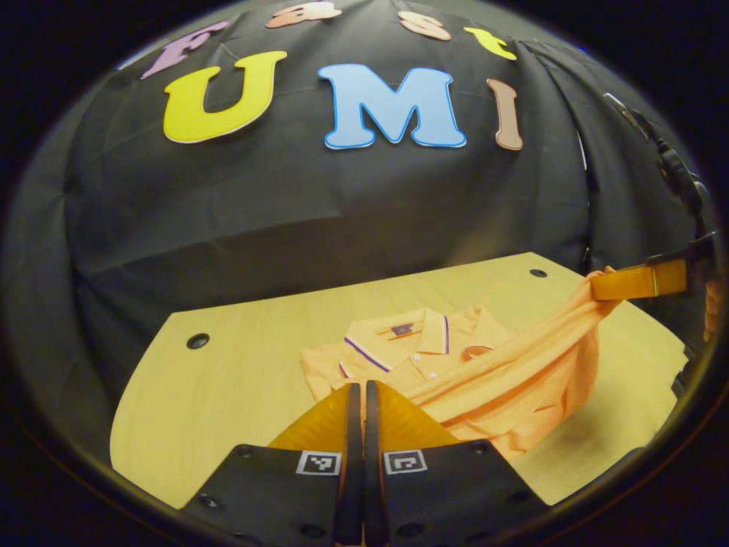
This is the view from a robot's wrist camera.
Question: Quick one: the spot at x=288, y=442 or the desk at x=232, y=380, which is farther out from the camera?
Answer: The desk at x=232, y=380 is the farther one.

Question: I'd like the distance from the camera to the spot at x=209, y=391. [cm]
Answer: Around 27.2 centimetres.

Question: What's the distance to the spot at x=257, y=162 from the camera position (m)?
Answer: 0.503 metres.

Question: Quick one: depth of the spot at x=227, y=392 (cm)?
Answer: 27.6 centimetres or so.

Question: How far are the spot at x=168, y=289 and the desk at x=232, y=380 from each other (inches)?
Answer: Looks like 17.6 inches.

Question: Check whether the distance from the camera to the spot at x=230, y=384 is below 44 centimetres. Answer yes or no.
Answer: Yes

